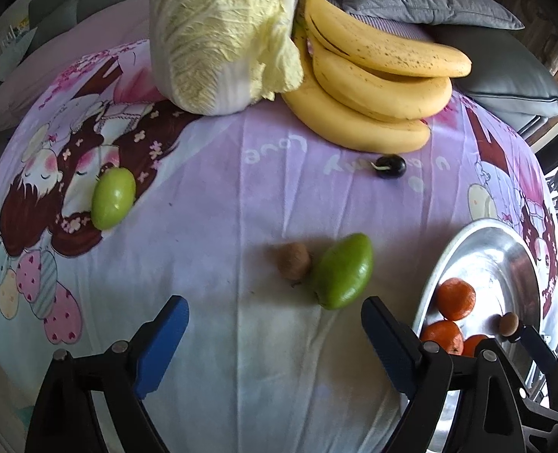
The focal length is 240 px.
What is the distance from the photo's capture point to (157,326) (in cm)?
8.1

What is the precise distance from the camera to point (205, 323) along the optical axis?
146 mm

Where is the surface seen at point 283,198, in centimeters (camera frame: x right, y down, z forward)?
(0.4, -2.1, 17.5)

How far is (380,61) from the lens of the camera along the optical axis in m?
0.136

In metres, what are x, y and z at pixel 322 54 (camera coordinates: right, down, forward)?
(0.035, -0.134, 0.145)

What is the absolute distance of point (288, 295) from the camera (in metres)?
0.156

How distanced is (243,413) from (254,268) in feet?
0.356

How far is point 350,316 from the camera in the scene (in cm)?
15.2

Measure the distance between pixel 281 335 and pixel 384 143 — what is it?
0.180 m

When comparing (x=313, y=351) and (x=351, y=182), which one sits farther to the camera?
(x=351, y=182)

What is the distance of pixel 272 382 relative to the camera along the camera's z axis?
13.5cm

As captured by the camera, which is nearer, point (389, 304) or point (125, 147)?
point (389, 304)

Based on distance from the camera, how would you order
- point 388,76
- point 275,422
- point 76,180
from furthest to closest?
point 76,180
point 388,76
point 275,422

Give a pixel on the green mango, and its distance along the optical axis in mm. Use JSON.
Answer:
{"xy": [342, 271], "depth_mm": 137}

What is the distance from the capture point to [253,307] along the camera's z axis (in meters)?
0.152

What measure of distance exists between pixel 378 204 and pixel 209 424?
0.714ft

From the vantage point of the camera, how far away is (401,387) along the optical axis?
0.062 metres

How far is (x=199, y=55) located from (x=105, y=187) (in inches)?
4.66
